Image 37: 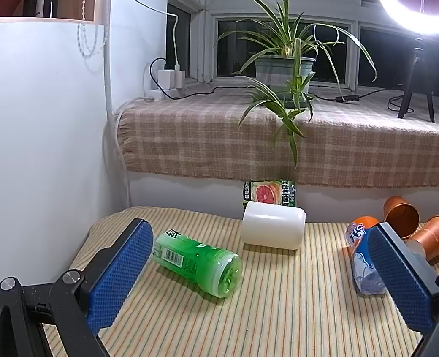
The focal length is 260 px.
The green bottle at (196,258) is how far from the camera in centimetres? approximately 32.8 cm
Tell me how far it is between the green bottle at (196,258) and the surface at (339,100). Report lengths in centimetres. approximately 57.0 cm
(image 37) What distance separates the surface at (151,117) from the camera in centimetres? approximately 51.1 cm
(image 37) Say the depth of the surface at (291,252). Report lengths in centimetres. approximately 40.8 cm
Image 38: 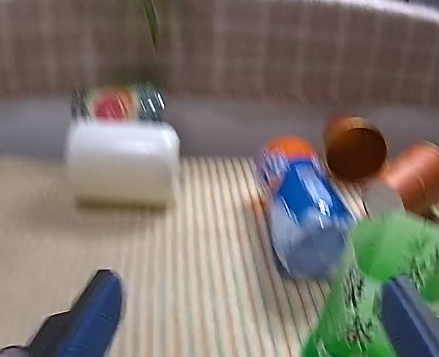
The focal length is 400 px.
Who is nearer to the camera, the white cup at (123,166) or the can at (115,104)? the white cup
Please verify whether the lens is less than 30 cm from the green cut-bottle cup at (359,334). yes
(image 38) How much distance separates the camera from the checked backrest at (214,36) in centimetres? approximately 42.0 cm
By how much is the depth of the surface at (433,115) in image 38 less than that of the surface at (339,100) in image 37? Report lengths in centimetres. 12.5 cm
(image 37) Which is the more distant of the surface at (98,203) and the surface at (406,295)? the surface at (98,203)
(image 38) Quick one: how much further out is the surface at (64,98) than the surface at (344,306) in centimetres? approximately 26.6 cm
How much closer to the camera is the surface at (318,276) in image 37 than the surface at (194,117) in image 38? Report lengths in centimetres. 11.9 cm
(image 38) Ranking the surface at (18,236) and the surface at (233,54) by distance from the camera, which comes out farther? the surface at (233,54)
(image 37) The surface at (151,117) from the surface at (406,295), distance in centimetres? approximately 51.6 cm
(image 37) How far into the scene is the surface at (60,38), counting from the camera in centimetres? approximately 34.5 cm
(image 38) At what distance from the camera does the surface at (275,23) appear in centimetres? approximately 41.8 cm
